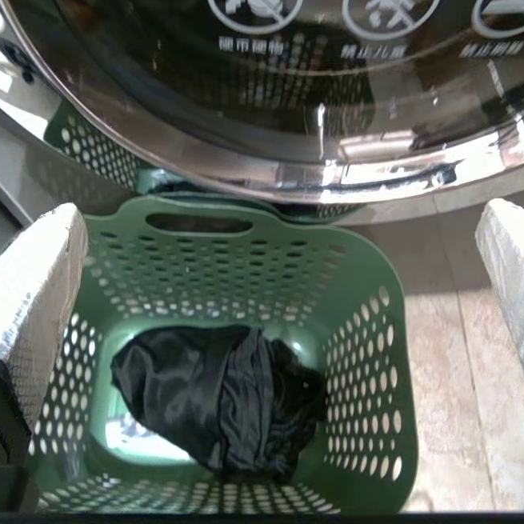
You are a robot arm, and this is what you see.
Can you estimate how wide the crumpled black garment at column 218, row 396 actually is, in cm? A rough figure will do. Roughly 18 cm
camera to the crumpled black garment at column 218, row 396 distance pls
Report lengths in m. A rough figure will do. Roughly 0.62 m
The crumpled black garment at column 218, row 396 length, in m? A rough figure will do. Roughly 0.25 m
